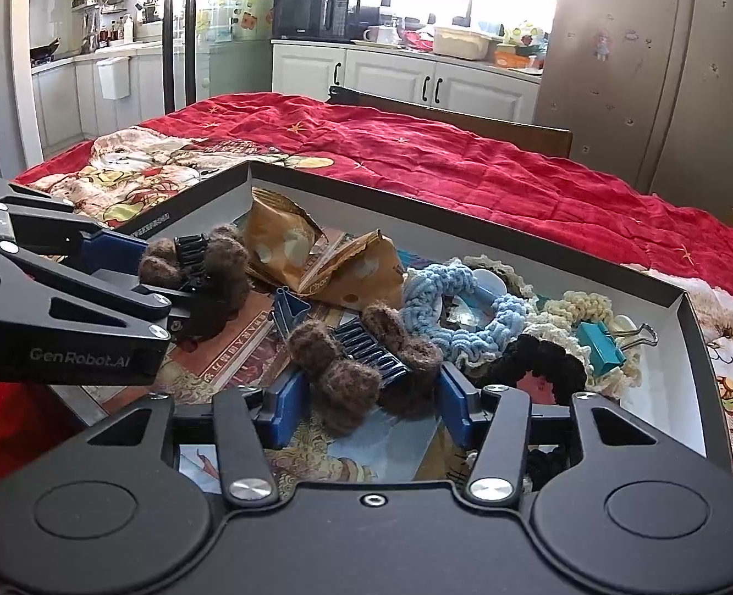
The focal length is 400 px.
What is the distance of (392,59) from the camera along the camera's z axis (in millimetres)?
1577

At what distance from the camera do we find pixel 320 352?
0.128 metres

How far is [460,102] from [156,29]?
2659 mm

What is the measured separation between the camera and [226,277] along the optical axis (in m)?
0.185

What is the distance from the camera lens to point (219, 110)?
21.22 inches

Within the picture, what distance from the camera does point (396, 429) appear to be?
160 mm

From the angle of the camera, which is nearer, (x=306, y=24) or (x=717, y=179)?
(x=717, y=179)

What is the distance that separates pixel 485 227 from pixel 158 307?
18.8 cm

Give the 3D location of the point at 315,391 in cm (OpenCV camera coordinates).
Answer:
(-1.7, 3.1, 13.1)

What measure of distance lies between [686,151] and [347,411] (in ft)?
4.484

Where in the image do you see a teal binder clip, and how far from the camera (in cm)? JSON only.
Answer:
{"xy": [604, 345], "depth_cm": 16.9}

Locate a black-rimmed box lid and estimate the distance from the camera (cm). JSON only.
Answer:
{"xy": [691, 342], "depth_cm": 17.2}

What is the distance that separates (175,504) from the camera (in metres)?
0.050

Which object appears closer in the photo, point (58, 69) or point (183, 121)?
point (183, 121)

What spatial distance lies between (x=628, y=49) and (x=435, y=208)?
3.868 feet

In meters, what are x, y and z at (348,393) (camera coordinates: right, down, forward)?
(-0.006, 0.029, 0.123)

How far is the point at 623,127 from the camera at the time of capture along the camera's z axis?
3.291ft

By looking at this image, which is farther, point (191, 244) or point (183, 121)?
point (183, 121)

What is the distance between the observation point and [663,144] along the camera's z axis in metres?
0.958

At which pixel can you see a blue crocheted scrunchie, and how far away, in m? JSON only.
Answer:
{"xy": [458, 304], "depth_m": 0.190}
